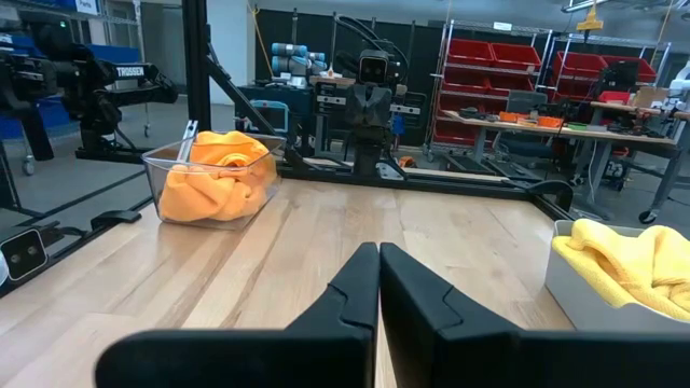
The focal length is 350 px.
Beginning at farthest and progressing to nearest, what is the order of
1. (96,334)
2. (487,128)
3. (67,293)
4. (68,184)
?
(487,128), (68,184), (67,293), (96,334)

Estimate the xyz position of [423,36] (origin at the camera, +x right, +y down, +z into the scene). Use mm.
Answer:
(816, -1712, 3720)

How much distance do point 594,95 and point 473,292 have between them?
4.18m

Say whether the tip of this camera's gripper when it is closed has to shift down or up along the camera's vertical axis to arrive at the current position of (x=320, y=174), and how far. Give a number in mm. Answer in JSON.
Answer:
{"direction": "up", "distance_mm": 67}

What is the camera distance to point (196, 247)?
1.504 ft

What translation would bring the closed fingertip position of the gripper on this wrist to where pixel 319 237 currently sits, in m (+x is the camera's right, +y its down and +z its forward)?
(-0.050, 0.042, 0.406)

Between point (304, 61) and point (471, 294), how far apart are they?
7.803 ft

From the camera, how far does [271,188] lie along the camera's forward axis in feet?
2.20

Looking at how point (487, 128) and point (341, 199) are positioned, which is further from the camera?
point (487, 128)

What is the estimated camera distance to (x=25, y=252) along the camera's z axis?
1.166 feet

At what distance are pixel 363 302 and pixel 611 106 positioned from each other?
4298 mm

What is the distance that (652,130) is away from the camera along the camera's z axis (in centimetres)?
298.4

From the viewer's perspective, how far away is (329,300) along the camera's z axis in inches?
2.68

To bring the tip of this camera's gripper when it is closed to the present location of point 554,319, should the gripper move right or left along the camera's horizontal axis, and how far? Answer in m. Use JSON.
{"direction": "right", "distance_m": 0.219}

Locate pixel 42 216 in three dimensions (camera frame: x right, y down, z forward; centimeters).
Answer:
(-180.2, 11.6, 205.3)

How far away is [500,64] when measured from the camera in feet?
11.97

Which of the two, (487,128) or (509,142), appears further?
(509,142)

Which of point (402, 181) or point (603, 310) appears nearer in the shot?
point (603, 310)

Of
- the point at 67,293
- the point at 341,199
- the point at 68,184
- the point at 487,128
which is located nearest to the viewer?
the point at 67,293

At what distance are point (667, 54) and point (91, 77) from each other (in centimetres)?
514.4

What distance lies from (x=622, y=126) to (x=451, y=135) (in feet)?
4.91

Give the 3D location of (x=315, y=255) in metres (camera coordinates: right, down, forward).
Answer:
(-0.041, 0.079, 0.465)

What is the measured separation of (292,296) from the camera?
380 millimetres

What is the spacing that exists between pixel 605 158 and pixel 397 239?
3.69 metres

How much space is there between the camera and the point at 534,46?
373.8 centimetres

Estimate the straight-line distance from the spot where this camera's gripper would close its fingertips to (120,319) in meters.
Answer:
0.32

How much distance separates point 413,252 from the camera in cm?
49.5
